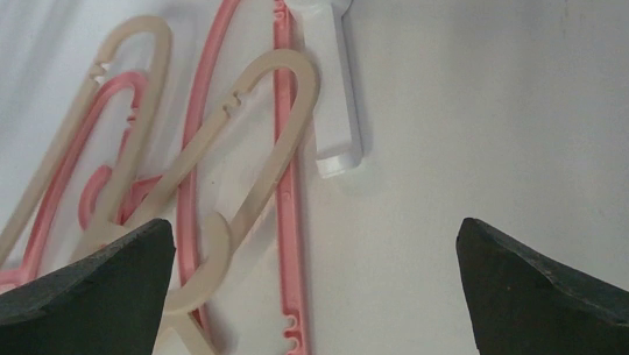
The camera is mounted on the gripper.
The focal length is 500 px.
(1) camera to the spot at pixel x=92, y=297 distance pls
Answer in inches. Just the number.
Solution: 4
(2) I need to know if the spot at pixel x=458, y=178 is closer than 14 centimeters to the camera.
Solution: No
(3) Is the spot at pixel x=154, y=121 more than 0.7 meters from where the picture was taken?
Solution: No
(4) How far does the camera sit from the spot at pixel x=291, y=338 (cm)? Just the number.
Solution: 33
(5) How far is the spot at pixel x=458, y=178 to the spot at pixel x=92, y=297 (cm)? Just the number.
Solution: 28
